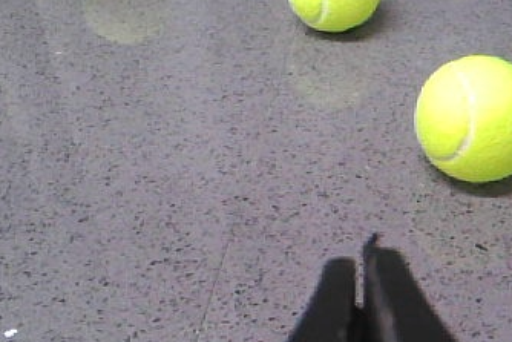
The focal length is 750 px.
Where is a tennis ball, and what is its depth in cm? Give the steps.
Pixel: (480, 117)
Edge pixels: (480, 55), (480, 181)
Apparent size = 181 - 55 = 126 px
True size ≈ 6.4 cm
Depth = focal length · true size / apparent size = 750 · 6.4 / 126 = 38.1 cm
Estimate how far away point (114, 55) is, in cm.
51.4
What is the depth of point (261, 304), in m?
0.33
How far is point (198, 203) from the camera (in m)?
0.39
